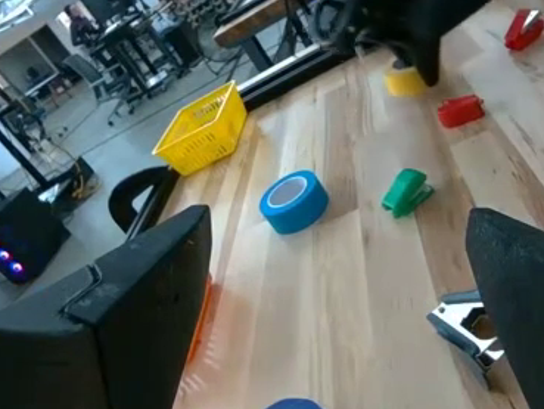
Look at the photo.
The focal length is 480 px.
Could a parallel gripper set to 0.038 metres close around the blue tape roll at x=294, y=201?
no
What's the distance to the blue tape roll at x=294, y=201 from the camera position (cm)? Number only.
39.1
